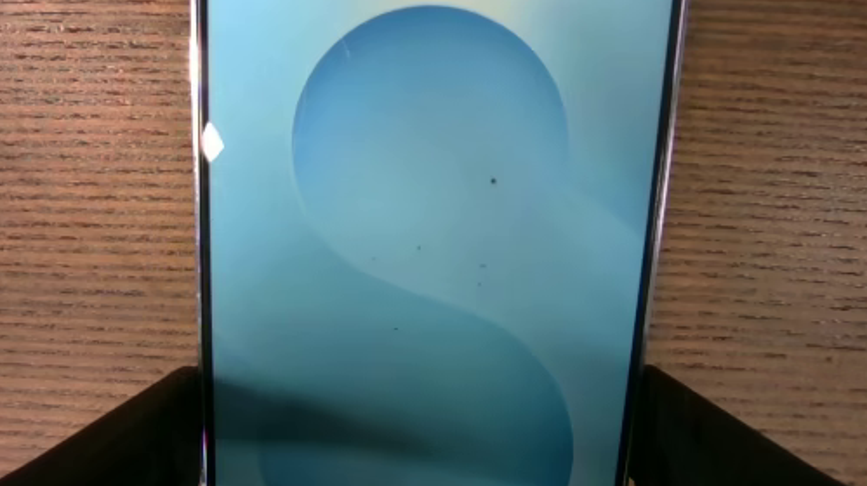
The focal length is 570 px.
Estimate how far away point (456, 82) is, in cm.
8.3
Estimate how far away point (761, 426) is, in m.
0.102
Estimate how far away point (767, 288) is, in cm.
9.8
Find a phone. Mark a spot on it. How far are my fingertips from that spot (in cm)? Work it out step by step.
Where the fingertips would meet: pixel (416, 397), depth ~ 9.5 cm
Phone: pixel (438, 21), depth ~ 8.1 cm
Forward = object depth - fingertip depth = 8.1 - 9.5 = -1.4 cm
Right of the fingertips ~ 0.3 cm
Down from the fingertips ~ -5.9 cm
Total distance = sqrt(forward**2 + right**2 + down**2) = sqrt((-1.4)**2 + 0.3**2 + (-5.9)**2) = 6.1 cm
